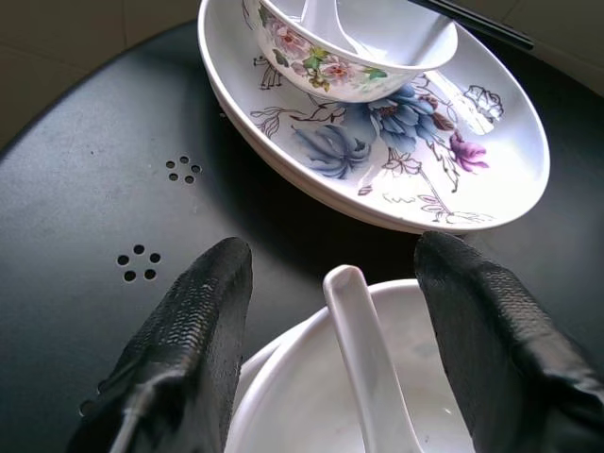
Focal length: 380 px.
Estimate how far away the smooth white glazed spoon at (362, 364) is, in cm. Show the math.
Physical size ≈ 1.3 cm
Edge pixels: (347, 370), (389, 356)
Apparent size = √((389 - 347)² + (370 - 356)²) = 44 px
Distance = focal length · physical size / apparent size = 380 · 1.3 / 44 = 11.2 cm
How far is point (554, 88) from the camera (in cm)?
38.0
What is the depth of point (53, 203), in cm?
15.2
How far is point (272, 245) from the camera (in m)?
0.175
